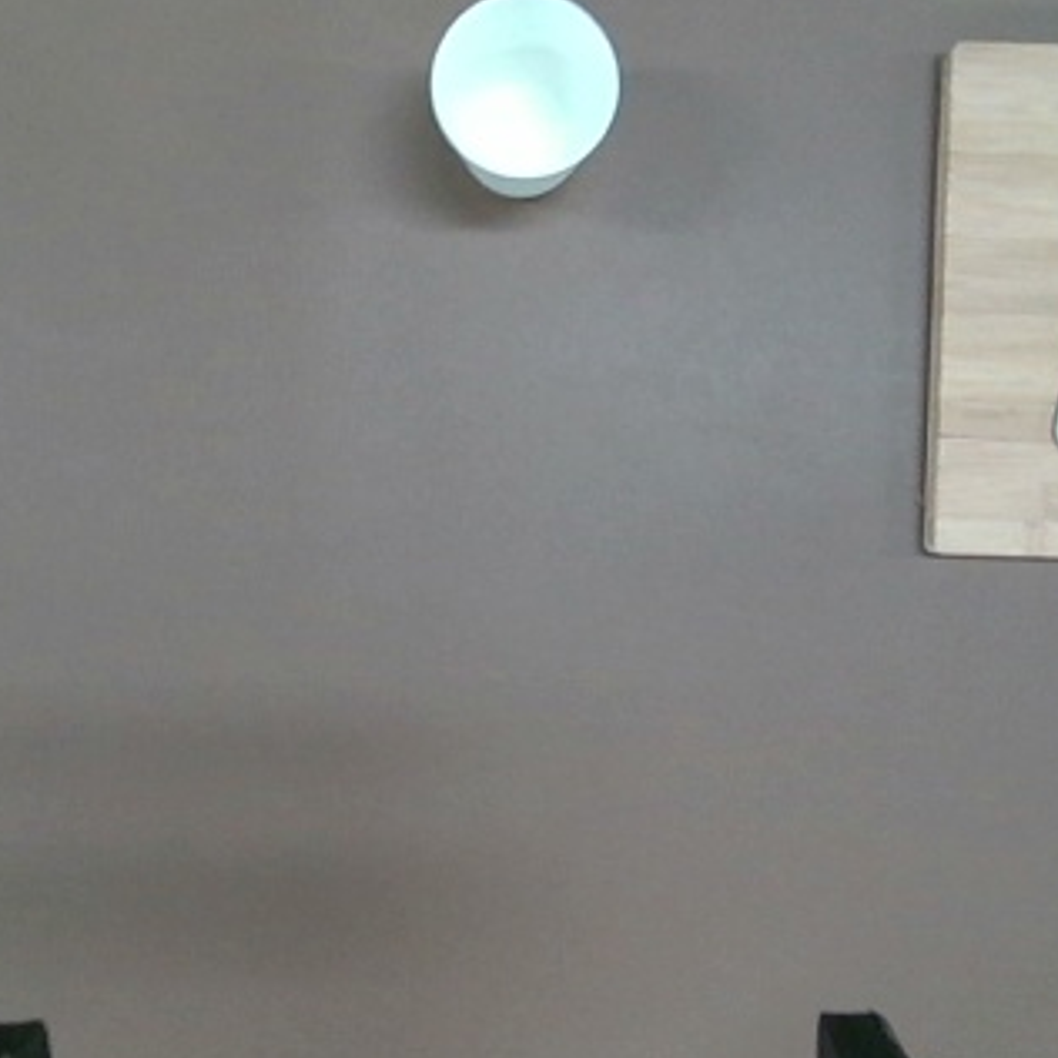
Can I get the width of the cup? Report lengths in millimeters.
76
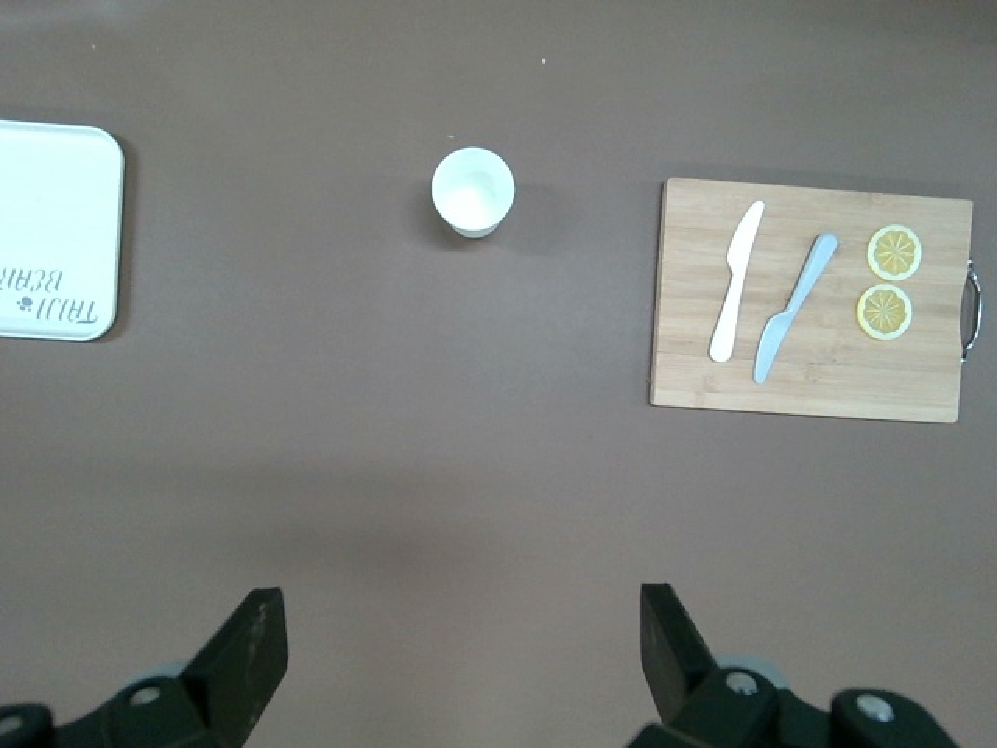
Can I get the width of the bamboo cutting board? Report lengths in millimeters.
325
